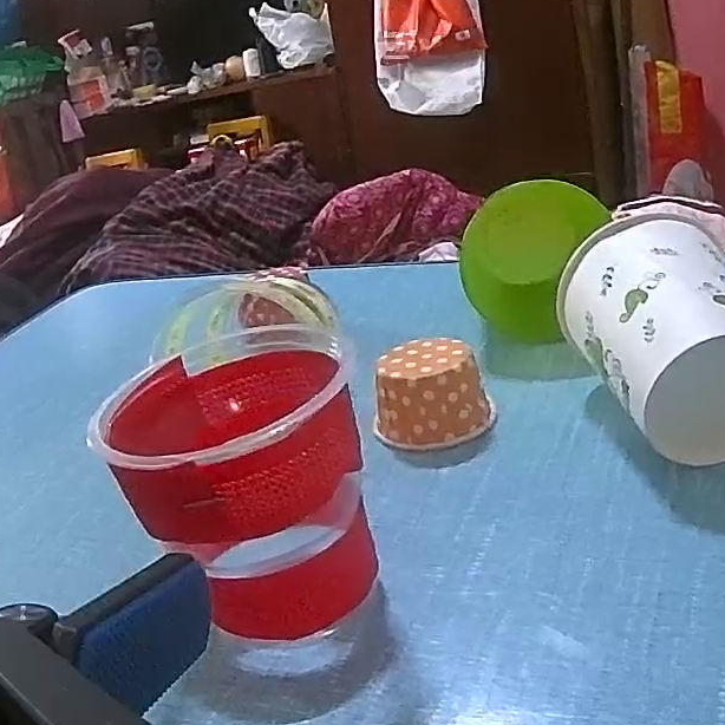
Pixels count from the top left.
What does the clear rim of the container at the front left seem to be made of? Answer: Plastic
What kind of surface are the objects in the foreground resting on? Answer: They are resting on a light blue tabletop.
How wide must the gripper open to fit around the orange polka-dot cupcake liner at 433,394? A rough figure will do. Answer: I'd say 4 cm.
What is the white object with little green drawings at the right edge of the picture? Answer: Cup
